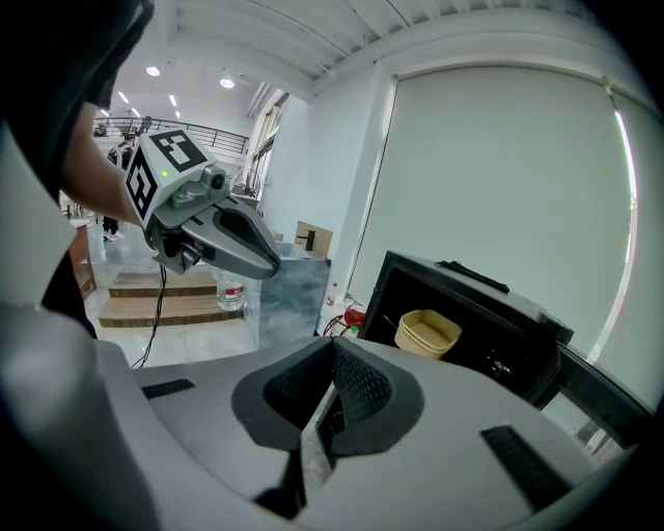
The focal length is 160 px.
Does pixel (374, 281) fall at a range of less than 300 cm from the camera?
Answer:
yes
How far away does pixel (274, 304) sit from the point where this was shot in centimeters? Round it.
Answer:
102
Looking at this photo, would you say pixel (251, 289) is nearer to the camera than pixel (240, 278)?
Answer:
yes
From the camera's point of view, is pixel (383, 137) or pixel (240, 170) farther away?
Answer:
pixel (240, 170)
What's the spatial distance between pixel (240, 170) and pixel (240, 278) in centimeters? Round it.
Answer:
602
